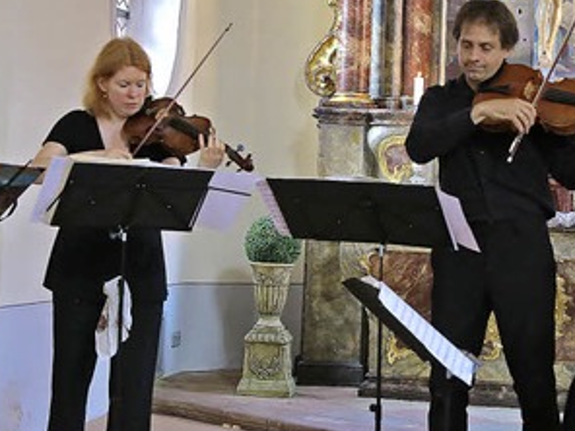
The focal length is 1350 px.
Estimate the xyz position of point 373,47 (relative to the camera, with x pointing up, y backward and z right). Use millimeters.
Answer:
(1039, -8347, 534)

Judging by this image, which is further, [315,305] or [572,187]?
[315,305]

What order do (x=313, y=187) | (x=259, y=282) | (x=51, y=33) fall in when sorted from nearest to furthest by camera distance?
(x=313, y=187), (x=51, y=33), (x=259, y=282)

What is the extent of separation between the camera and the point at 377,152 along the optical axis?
816 cm

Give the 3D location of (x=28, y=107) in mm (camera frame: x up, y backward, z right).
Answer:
(481, -5983, -1158)

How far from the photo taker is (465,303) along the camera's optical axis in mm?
4139

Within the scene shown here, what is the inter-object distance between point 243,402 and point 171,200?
3.51m

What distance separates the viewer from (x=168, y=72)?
8.20 metres

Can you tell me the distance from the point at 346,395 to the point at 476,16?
387 cm

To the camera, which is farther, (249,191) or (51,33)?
(51,33)

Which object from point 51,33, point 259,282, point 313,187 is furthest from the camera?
point 259,282

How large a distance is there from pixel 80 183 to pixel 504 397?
4207 millimetres

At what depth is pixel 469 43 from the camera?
4096 mm

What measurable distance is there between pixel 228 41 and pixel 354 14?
911 mm

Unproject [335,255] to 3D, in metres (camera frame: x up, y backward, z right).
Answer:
(-0.24, -8.00, 0.28)

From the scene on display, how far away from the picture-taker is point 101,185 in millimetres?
3645

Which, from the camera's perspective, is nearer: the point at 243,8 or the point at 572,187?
the point at 572,187

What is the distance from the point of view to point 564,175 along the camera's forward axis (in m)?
4.17

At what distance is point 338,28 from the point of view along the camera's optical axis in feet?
27.8

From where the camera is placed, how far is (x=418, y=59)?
8347 mm

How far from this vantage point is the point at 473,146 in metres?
4.17

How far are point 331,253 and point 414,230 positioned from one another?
4333mm

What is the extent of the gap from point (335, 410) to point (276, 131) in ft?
8.19
